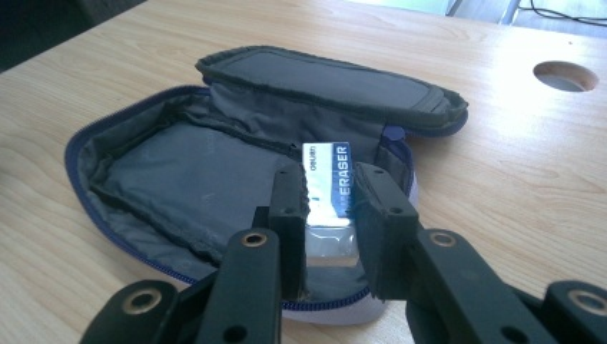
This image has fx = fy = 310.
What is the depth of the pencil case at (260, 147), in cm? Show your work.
True size ~ 25.0 cm
Opposite edges: (87, 210), (434, 84)
Size in the image = sqrt((434 - 87)**2 + (210 - 84)**2) = 369 px
Distance from the camera = focal length * true size / size in the image = 310 * 25.0 / 369 = 21.0 cm
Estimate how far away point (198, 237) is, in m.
0.19
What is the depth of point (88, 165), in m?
0.21
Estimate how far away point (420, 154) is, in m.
0.23
